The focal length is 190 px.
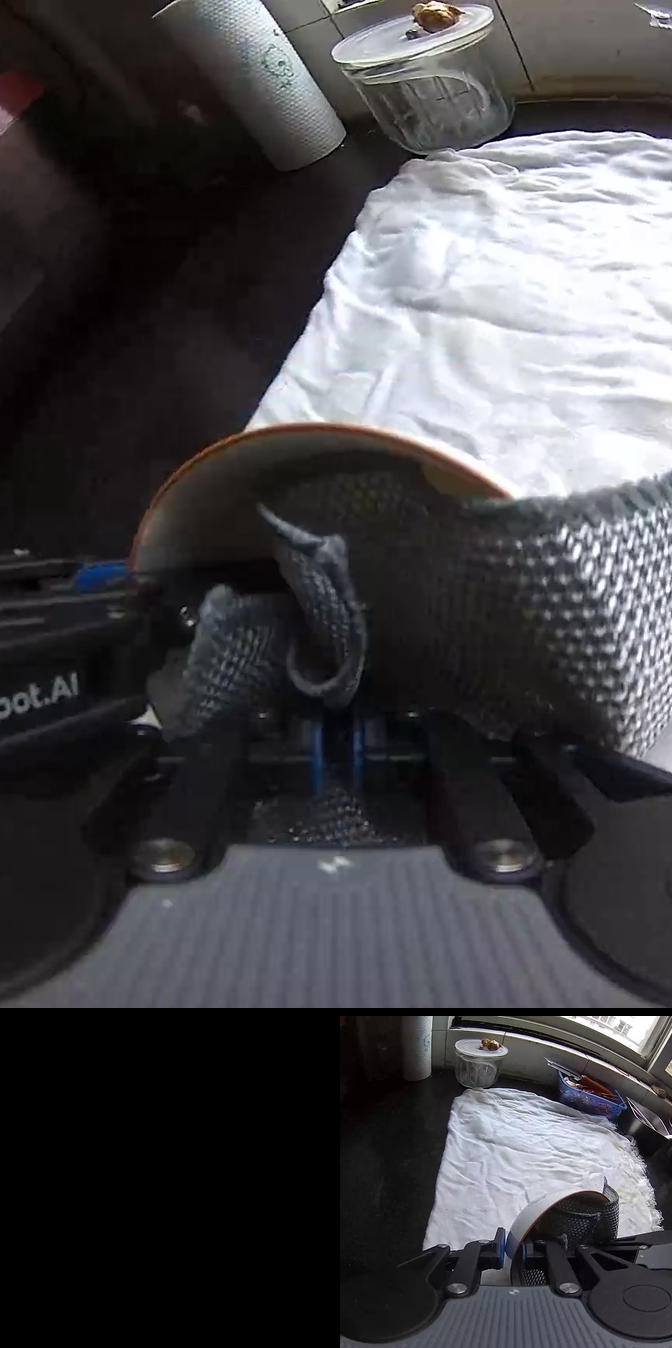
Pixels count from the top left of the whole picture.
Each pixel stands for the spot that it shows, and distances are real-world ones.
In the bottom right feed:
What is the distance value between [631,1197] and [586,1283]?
264 millimetres

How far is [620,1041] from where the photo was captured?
1.176 ft

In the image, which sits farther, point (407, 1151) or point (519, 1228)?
point (407, 1151)

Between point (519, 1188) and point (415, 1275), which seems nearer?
point (415, 1275)

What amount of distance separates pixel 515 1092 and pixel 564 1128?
0.415 ft

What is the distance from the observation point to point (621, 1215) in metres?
0.242

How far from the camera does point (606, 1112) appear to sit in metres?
0.355

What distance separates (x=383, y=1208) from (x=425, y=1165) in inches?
2.99

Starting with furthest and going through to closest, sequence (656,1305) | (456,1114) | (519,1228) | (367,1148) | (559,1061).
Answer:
(559,1061) → (456,1114) → (367,1148) → (519,1228) → (656,1305)

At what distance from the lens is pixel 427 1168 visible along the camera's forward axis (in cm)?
22.8

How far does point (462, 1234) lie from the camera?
7.63 inches

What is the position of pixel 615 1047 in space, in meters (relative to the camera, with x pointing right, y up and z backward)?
(0.293, 0.370, -0.360)

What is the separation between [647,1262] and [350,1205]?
0.977 ft

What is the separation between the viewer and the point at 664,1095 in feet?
1.186

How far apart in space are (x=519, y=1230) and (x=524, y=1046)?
388 millimetres

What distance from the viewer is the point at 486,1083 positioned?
334 mm

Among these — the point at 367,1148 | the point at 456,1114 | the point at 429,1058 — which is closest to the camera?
the point at 367,1148

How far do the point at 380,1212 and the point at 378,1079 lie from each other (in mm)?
337

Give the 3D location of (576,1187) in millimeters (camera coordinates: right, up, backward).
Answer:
(97, -8, -254)

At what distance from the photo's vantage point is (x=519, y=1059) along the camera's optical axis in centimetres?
36.1

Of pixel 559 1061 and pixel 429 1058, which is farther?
pixel 559 1061

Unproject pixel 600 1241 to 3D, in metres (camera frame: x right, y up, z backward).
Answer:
(0.085, -0.053, -0.152)

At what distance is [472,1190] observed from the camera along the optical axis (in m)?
0.224
